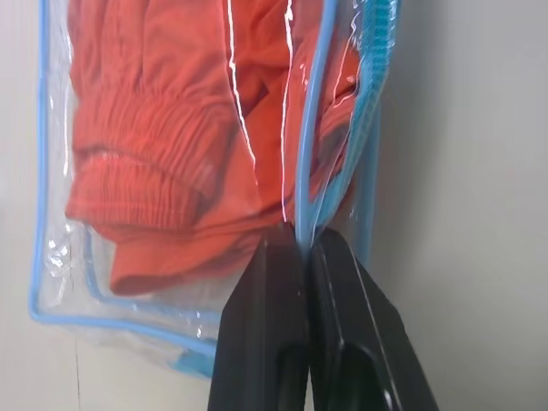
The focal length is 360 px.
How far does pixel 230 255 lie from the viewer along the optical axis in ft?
0.40

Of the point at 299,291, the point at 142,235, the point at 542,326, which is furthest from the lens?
the point at 142,235

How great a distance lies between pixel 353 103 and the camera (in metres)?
0.09

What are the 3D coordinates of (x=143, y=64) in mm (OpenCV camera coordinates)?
(-48, -52, 132)

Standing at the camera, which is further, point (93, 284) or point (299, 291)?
point (93, 284)

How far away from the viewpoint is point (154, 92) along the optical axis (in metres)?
0.13

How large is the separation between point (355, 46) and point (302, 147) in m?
0.03

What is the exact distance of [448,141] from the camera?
4.46 inches

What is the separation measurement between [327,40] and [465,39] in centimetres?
5.1

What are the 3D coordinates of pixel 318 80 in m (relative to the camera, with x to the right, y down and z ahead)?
(0.011, -0.032, 0.092)

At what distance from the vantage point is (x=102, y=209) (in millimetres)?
140

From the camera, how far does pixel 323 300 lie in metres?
0.07

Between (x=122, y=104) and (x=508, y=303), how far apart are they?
0.14m

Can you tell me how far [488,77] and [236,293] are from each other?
3.86 inches

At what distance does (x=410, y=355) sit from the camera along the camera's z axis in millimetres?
60

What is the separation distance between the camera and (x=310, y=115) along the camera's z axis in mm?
91

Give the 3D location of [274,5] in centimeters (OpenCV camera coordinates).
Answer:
(0.0, -6.0, 10.8)

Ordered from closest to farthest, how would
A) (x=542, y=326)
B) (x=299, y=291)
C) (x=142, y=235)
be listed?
(x=299, y=291)
(x=542, y=326)
(x=142, y=235)

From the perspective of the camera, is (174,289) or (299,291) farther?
(174,289)

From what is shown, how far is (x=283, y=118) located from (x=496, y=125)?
0.06 meters

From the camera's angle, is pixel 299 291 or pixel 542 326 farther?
pixel 542 326

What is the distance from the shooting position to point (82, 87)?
153 millimetres

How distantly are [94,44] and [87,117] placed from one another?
0.102 ft
